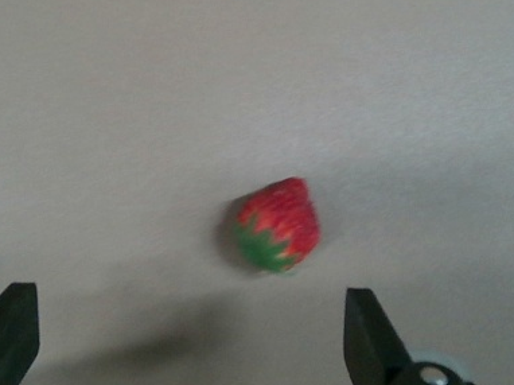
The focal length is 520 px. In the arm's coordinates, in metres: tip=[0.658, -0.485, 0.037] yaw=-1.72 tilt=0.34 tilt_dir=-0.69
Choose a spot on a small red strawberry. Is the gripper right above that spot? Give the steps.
Small red strawberry: pixel (279, 225)
Spot straight below the gripper: (180, 300)
Offset right in the picture ≈ 0.032 m
Offset up in the picture ≈ 0.028 m
Picture right, in the arm's axes = (cos(yaw), sin(yaw)) = (cos(-1.72), sin(-1.72)) = (-0.149, -0.989)
Picture up, in the arm's axes = (-sin(yaw), cos(yaw)) = (0.989, -0.149)
Move = offset right × picture right + offset up × picture up = 0.032 × (-0.149, -0.989) + 0.028 × (0.989, -0.149) = (0.023, -0.036) m
Goal = tip + move = (0.658, -0.485) + (0.023, -0.036) = (0.681, -0.521) m
Length of the move = √(0.023² + (-0.036)²) = 0.043 m
Lined up (within 0.02 m)? 0.043 ≥ 0.02, so no
